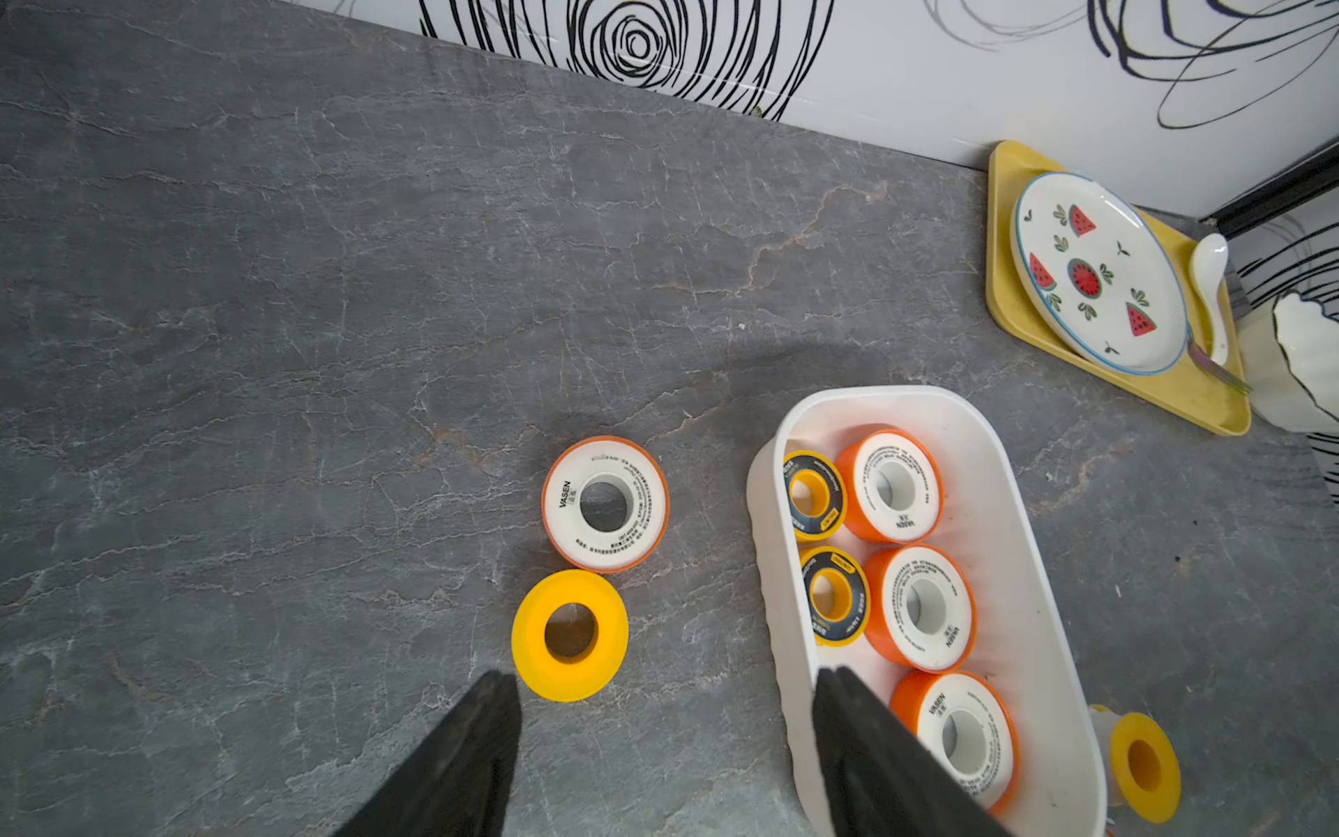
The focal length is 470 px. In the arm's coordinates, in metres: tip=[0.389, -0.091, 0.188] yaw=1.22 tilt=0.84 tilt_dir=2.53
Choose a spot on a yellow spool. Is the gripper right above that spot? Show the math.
Yellow spool: pixel (565, 678)
Going straight down, the gripper lands at: (575, 631)
Gap right in the picture ≈ -0.006 m
Gap up in the picture ≈ -0.019 m
Picture right, in the arm's axes = (cos(yaw), sin(yaw)) = (cos(1.22), sin(1.22)) = (0.344, 0.939)
Picture up, in the arm's axes = (-sin(yaw), cos(yaw)) = (-0.939, 0.344)
Move = gap right × picture right + gap up × picture up = -0.006 × (0.344, 0.939) + (-0.019) × (-0.939, 0.344) = (0.016, -0.012) m
Target = tip + move = (0.389, -0.091) + (0.016, -0.012) = (0.405, -0.103) m
Distance to move = √(0.016² + (-0.012)²) = 0.02000 m
Lined up (within 0.02 m)? 0.02000 ≥ 0.02, so no
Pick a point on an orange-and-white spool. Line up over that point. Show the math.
Orange-and-white spool: pixel (886, 466)
Going straight down, the gripper lands at: (575, 631)
Gap right in the picture ≈ 0.199 m
Gap up in the picture ≈ 0.095 m
Picture right, in the arm's axes = (cos(yaw), sin(yaw)) = (cos(1.22), sin(1.22)) = (0.344, 0.939)
Picture up, in the arm's axes = (-sin(yaw), cos(yaw)) = (-0.939, 0.344)
Move = gap right × picture right + gap up × picture up = 0.199 × (0.344, 0.939) + 0.095 × (-0.939, 0.344) = (-0.021, 0.220) m
Target = tip + move = (0.389, -0.091) + (-0.021, 0.220) = (0.368, 0.129) m
Distance to move = √((-0.021)² + 0.220²) = 0.221 m
Lined up before the move (within 0.02 m)? 0.221 ≥ 0.02, so no
